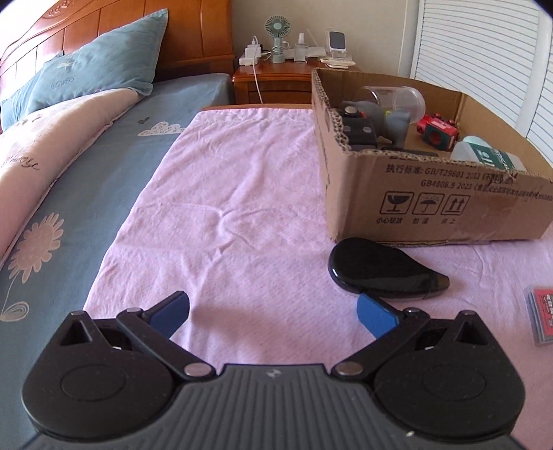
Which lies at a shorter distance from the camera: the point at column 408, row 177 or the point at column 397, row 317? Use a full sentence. The point at column 408, row 177 and the point at column 397, row 317 differ in depth, and the closer of them is the point at column 397, row 317.
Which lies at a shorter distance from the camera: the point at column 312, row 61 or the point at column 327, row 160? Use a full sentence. The point at column 312, row 61 and the point at column 327, row 160 differ in depth, and the closer of them is the point at column 327, row 160.
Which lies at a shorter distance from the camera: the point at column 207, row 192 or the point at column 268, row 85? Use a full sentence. The point at column 207, row 192 and the point at column 268, row 85 differ in depth, and the closer of them is the point at column 207, row 192.
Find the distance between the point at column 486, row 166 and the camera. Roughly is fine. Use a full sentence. From the viewpoint of this photo, the point at column 486, row 166 is 12 centimeters away.
